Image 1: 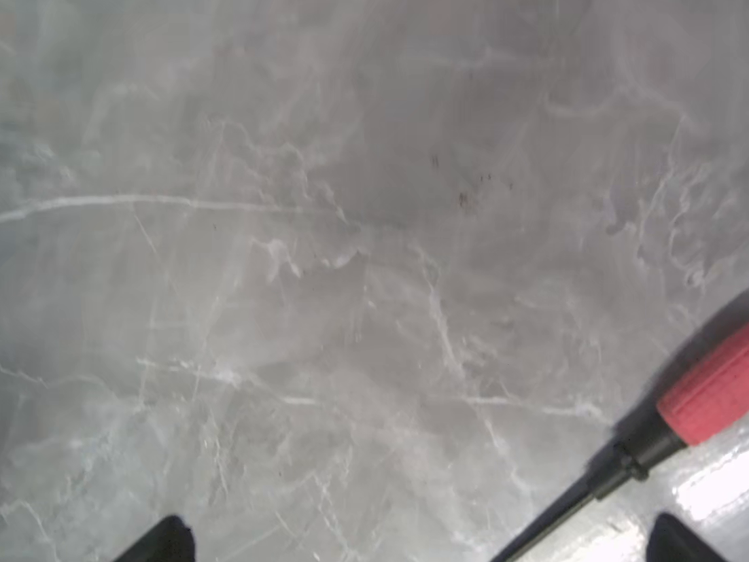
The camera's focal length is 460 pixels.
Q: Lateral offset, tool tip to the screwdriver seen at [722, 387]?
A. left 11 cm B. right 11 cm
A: B.
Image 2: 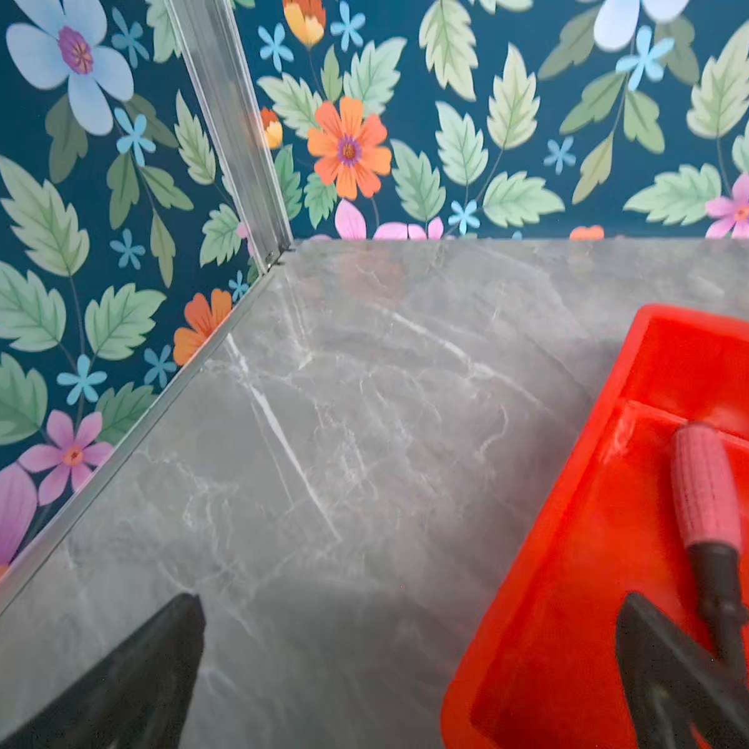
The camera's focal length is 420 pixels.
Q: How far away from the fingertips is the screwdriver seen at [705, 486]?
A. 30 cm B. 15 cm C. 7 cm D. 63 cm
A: B.
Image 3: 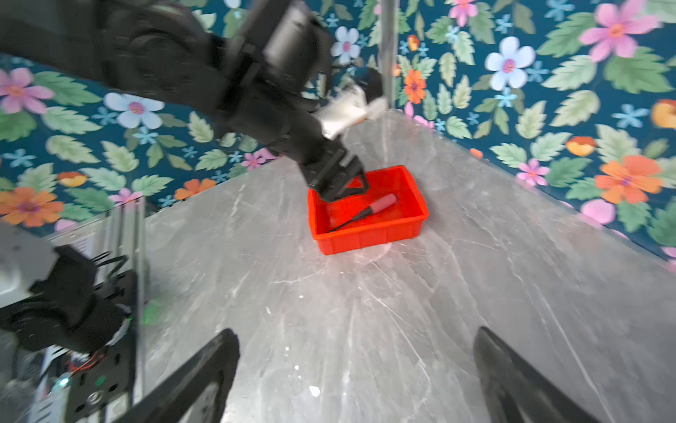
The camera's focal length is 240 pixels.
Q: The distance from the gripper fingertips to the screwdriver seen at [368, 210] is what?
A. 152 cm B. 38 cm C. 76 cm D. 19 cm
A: B.
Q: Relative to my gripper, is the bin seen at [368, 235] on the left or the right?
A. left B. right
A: B.
